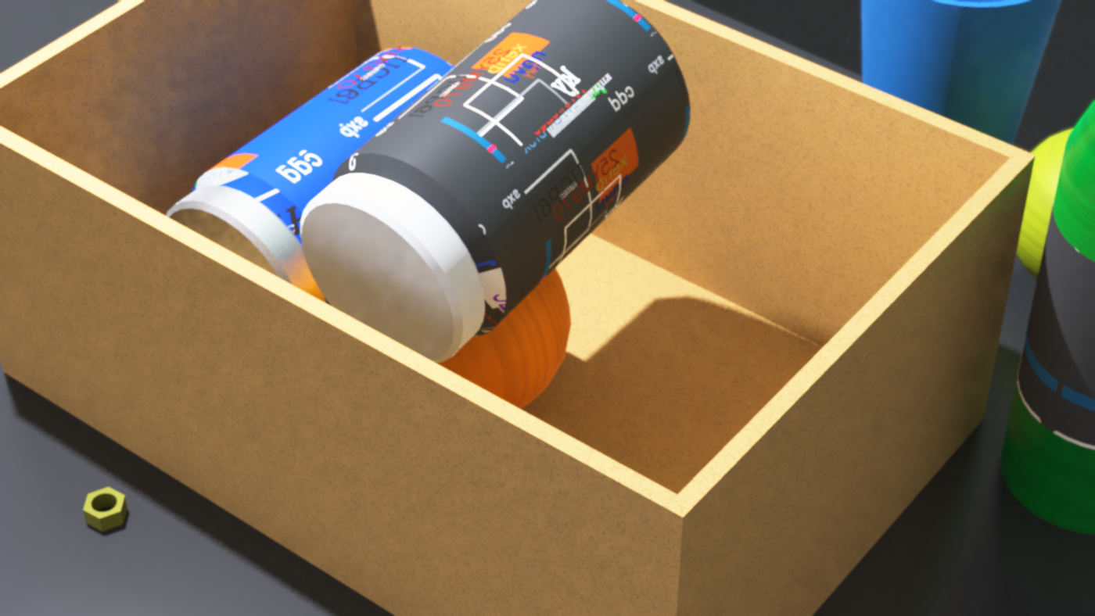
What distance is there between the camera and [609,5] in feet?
2.260

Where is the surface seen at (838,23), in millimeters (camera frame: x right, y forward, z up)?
(354, 2543, 347)

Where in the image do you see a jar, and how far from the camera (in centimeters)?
(497,173), 64.1 centimeters

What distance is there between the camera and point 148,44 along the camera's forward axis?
2.481 feet

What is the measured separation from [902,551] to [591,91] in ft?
0.623

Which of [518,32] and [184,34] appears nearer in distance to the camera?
[518,32]

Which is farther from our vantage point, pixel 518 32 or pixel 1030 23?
pixel 1030 23

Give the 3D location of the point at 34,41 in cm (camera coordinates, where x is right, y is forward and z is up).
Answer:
(-23.0, 93.6, 12.0)

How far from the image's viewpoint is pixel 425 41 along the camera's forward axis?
32.69 inches

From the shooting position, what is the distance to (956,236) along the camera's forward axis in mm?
647

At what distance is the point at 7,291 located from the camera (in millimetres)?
738

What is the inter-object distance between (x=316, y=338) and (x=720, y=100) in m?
0.196

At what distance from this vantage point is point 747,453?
57.8cm

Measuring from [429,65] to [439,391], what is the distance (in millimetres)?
218

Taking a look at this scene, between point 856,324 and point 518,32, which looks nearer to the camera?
point 856,324

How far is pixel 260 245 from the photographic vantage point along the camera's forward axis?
28.33 inches

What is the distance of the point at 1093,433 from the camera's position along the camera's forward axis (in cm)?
68.5

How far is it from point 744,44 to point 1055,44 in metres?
1.879
